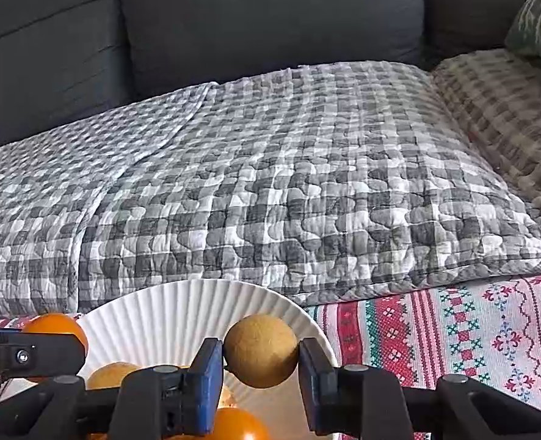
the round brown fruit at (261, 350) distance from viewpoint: 13.2 cm.
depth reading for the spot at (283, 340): 13.6 cm.
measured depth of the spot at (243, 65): 75.8 cm.
